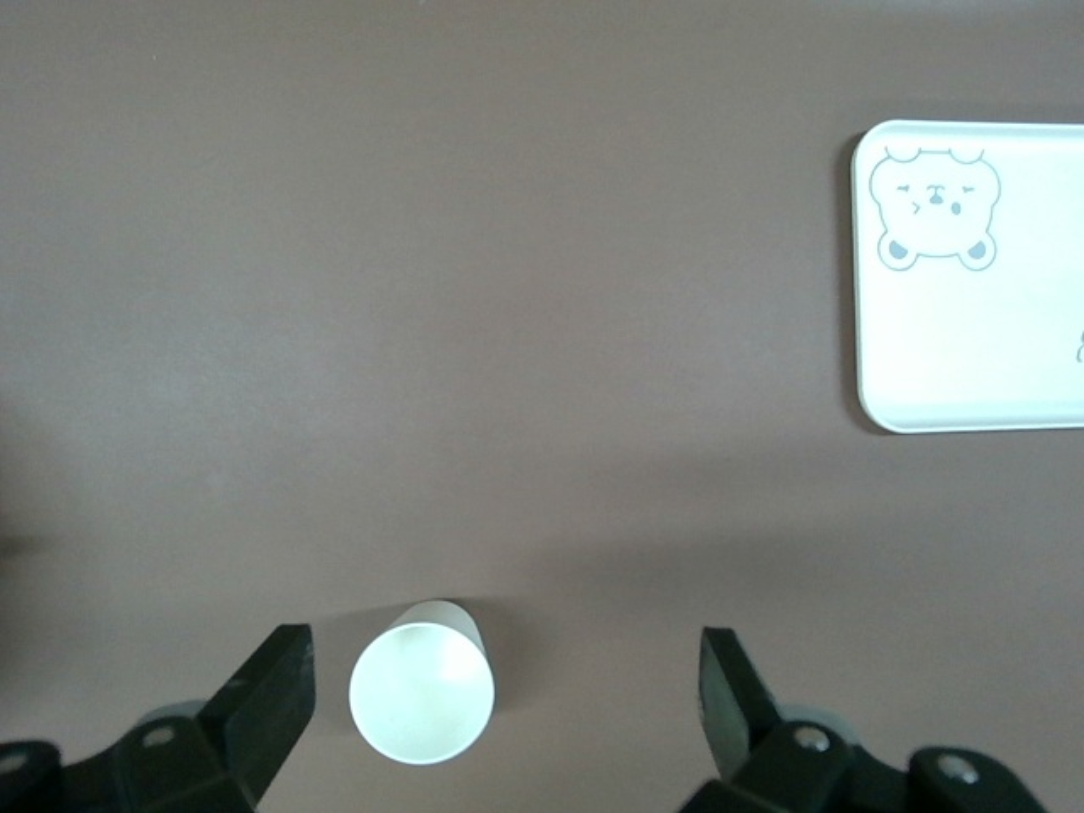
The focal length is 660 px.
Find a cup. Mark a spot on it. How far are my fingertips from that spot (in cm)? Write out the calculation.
Where the fingertips would meet: at (506, 662), depth: about 16.4 cm
Cup: at (397, 718), depth: about 33.6 cm
Ahead = object depth - fingertip depth = 33.6 - 16.4 = 17.2 cm
Right of the fingertips: about -6.7 cm
Down from the fingertips: about 9.5 cm
Distance = sqrt(ahead^2 + right^2 + down^2) = sqrt(17.2^2 + (-6.7)^2 + 9.5^2) = 20.8 cm
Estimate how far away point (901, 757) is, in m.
0.469
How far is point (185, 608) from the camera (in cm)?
41.8
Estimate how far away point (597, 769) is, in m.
0.446
